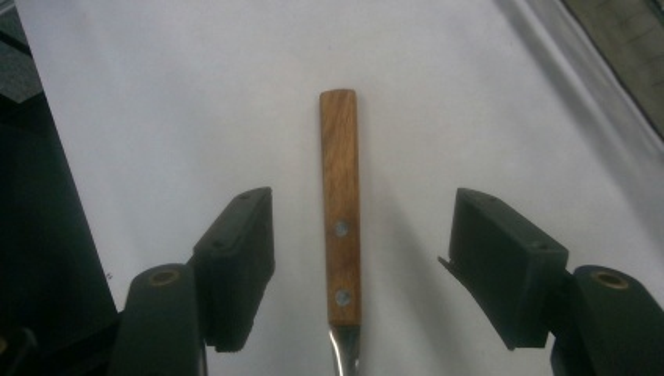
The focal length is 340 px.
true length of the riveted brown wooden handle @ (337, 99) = 4 inches
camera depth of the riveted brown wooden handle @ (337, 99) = 6 inches
